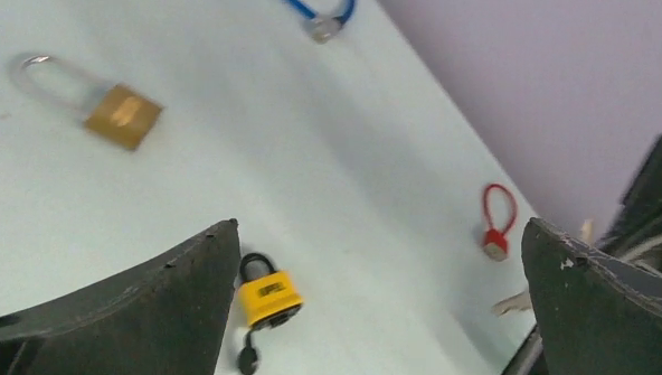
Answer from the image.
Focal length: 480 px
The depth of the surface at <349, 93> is 647 mm.
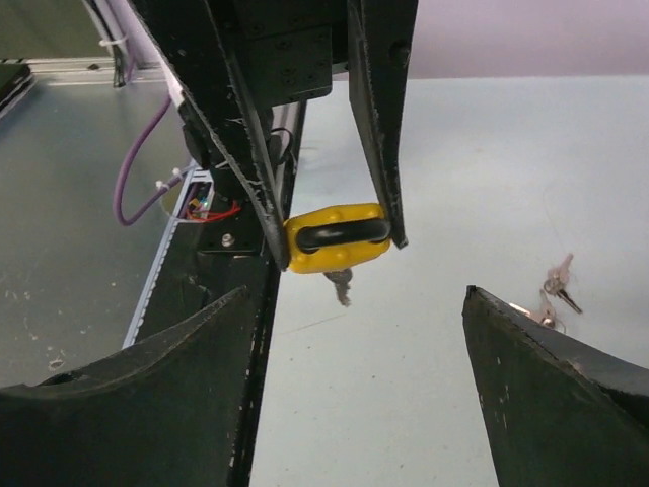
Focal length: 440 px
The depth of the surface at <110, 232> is 534 mm.
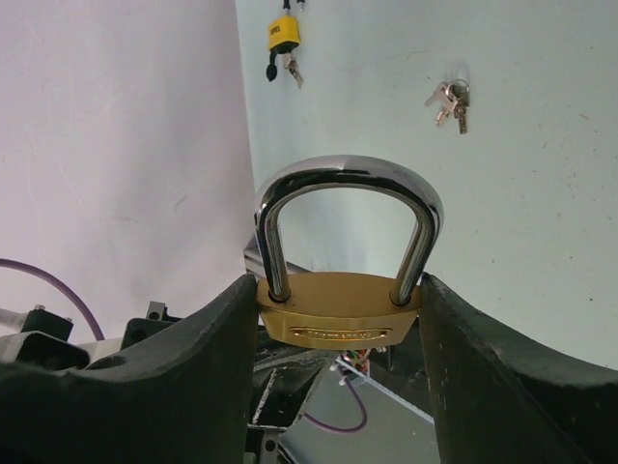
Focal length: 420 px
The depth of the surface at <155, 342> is 89 mm.
